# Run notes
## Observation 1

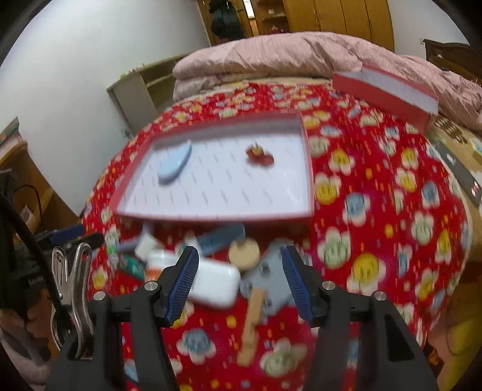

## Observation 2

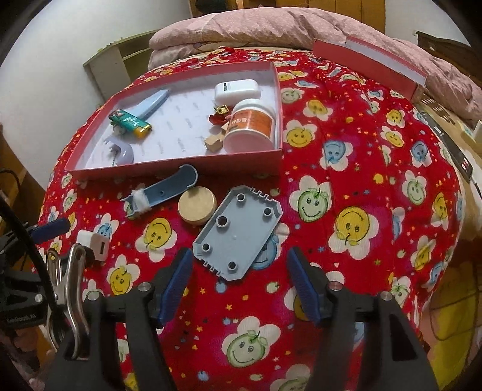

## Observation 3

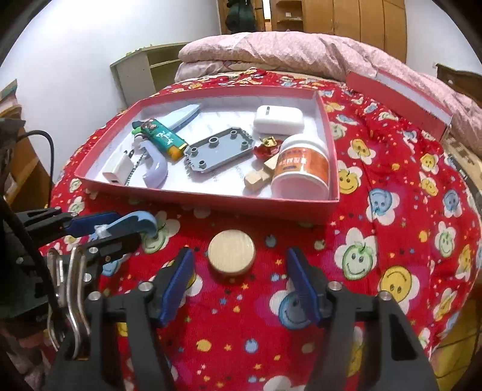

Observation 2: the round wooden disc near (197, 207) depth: 5.4 in
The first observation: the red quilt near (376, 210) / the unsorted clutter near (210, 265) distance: 6.8 in
